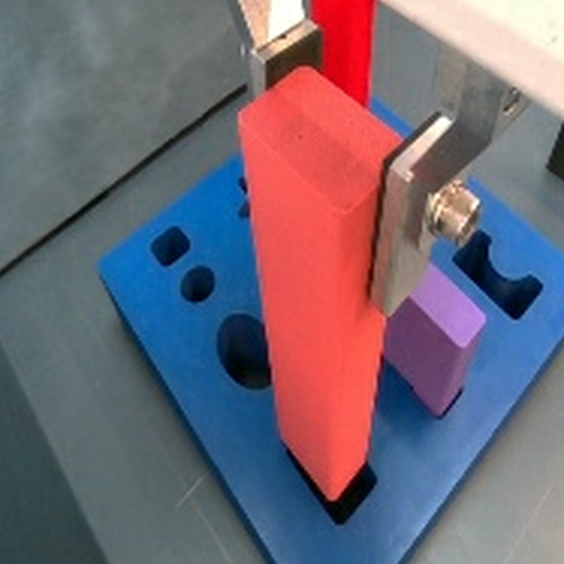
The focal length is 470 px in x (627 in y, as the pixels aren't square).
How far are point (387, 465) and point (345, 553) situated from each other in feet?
0.133

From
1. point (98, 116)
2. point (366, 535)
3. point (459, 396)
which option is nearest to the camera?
point (366, 535)

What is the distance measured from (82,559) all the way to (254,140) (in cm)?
21.3

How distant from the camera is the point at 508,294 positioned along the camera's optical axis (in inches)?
11.75

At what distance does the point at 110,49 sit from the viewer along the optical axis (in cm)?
41.8

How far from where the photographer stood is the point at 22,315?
1.201 ft

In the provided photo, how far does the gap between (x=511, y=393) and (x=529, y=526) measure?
6.6 cm

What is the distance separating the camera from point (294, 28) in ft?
0.487

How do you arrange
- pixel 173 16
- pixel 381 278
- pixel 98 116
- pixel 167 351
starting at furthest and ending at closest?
pixel 173 16 → pixel 98 116 → pixel 167 351 → pixel 381 278

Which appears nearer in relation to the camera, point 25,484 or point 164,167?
point 25,484

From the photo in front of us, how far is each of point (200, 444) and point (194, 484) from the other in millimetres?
39

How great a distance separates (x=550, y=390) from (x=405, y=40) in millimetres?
324

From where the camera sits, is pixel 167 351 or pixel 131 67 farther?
pixel 131 67

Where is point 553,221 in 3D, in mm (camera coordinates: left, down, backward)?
(-222, -37, -375)

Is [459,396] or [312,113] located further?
[459,396]

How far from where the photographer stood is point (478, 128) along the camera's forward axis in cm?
11.3

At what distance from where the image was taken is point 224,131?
454mm

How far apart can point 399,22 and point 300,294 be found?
44.5 cm

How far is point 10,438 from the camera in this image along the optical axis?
0.919ft

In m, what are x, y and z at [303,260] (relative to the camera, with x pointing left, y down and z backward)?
(-0.007, -0.005, -0.146)

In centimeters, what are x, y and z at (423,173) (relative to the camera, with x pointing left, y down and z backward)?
(-3.6, -2.0, -11.8)

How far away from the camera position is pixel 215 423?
0.257 m

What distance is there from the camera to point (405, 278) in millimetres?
138
